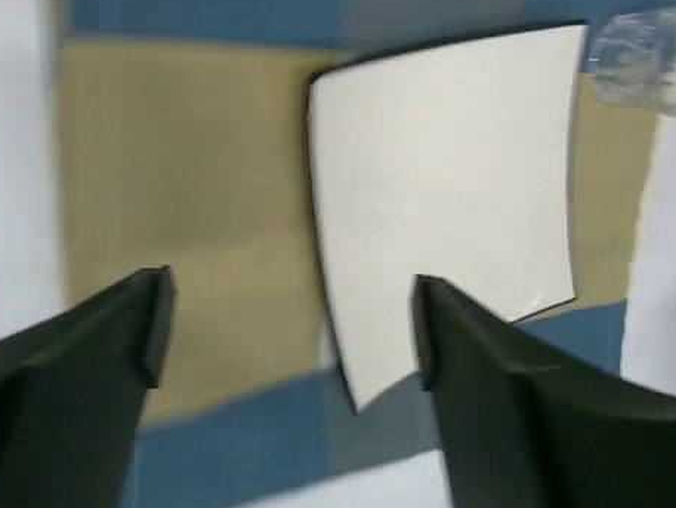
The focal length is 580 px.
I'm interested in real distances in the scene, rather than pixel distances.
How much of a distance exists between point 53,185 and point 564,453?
257mm

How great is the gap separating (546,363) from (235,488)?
322 mm

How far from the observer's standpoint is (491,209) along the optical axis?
0.406m

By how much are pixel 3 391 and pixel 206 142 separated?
231mm

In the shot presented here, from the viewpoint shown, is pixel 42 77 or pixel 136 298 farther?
pixel 42 77

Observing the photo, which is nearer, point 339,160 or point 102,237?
point 102,237

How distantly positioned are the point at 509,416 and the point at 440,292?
0.052 metres

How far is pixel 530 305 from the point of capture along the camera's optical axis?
45.3 cm

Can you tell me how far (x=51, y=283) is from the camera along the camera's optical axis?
0.277 m

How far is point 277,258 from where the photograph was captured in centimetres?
33.6

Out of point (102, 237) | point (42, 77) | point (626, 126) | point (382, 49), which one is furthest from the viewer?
point (626, 126)

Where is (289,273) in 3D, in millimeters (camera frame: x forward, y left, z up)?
(343, 29, -11)

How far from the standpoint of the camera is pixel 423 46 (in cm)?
34.6

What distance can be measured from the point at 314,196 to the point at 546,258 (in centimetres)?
21.0

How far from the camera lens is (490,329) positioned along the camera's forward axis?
0.106 metres

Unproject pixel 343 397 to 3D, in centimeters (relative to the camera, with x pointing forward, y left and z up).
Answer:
(39.4, -0.4, -9.5)

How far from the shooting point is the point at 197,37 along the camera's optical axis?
27.5 centimetres

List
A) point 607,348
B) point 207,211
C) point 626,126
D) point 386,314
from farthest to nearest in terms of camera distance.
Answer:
point 607,348, point 626,126, point 386,314, point 207,211

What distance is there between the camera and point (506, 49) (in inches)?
14.46

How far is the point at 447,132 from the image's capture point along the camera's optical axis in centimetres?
36.7

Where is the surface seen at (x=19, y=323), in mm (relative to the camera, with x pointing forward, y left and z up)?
(275, 154, -34)

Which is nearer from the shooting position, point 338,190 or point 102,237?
point 102,237

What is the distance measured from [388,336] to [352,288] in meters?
0.047
